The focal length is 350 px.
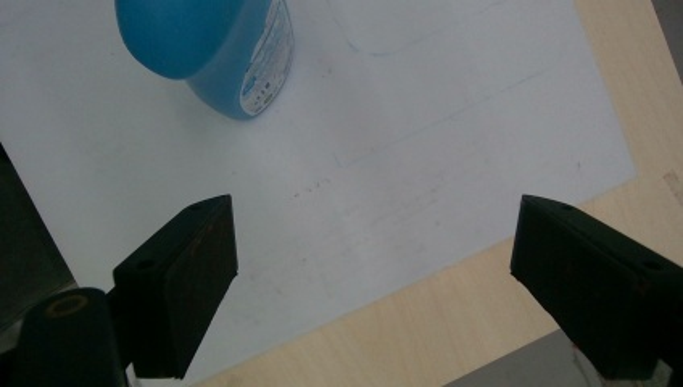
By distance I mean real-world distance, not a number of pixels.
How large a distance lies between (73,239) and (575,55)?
1.565 feet

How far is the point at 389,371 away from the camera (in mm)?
325

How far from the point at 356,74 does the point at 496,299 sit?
0.796 ft

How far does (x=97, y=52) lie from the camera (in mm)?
292

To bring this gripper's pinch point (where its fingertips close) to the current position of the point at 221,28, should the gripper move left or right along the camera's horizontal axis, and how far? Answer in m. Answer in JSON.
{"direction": "left", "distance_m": 0.060}

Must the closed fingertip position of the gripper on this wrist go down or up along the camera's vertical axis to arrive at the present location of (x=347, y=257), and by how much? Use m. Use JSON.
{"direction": "down", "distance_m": 0.051}

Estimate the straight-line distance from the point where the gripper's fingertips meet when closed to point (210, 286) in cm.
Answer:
5.2

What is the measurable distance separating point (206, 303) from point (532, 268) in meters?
0.08

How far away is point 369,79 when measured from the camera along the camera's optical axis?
30.7 cm

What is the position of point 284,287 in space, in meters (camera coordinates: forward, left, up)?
(0.314, 0.051, -0.085)

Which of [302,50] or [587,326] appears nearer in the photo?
[587,326]

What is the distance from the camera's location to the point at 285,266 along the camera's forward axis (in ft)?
1.03

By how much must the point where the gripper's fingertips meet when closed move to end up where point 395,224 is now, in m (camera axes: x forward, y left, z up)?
(0.204, -0.040, -0.022)

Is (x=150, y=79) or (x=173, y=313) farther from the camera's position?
(x=150, y=79)

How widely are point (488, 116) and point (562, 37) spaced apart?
0.326ft

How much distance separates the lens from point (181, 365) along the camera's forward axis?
0.07 m

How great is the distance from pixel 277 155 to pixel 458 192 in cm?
16.5

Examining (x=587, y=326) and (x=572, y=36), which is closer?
(x=587, y=326)

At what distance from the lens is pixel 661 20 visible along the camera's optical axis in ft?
1.09

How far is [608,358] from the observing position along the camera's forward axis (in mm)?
67

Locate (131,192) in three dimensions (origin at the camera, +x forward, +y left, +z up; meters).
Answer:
(0.301, 0.181, 0.000)

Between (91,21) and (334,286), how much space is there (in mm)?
305

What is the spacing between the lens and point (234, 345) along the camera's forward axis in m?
0.32

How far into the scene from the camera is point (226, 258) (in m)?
0.09

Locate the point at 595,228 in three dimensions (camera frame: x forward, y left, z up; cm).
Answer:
(7.6, -5.6, -0.8)
